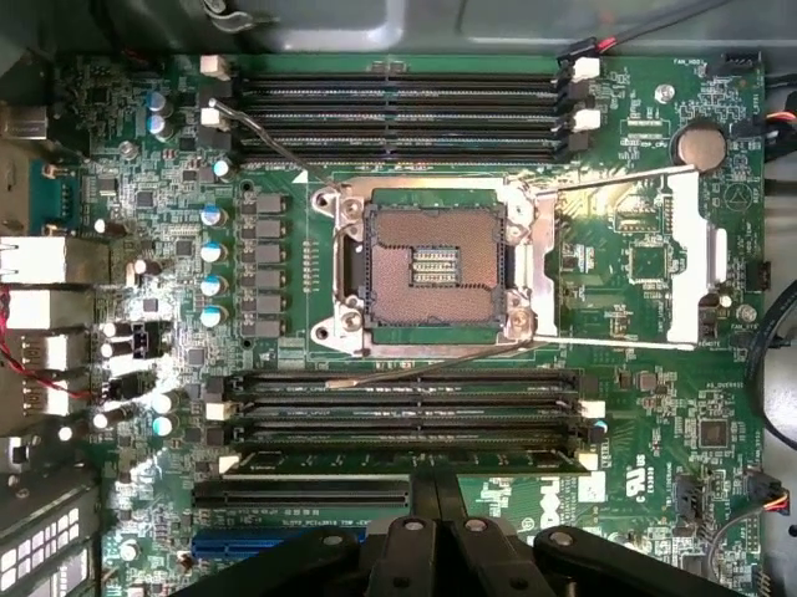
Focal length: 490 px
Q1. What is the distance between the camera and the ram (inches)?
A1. 7.6

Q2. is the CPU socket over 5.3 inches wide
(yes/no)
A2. No

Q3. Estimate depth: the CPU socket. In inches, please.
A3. 8.2

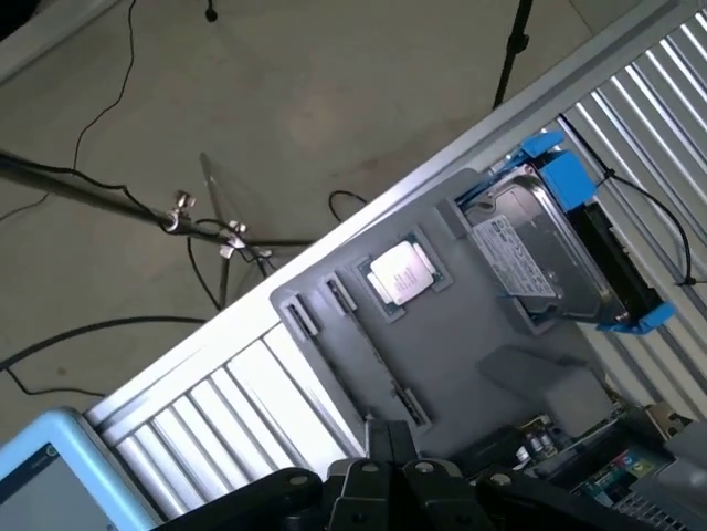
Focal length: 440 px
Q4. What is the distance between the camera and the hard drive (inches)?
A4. 9.9

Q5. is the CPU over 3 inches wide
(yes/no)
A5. No

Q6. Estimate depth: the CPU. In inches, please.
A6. 13.9

